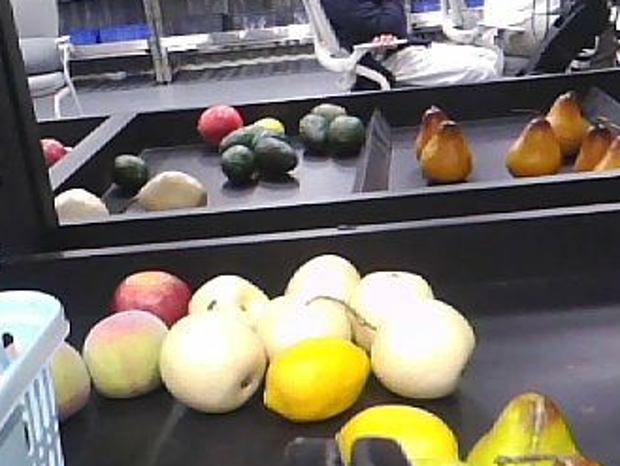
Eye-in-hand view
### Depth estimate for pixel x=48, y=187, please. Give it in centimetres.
106.7 cm

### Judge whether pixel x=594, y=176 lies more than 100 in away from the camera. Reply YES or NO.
NO

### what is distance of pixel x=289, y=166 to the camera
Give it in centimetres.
147.1 cm

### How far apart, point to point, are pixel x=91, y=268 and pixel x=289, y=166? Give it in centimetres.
53.9 cm

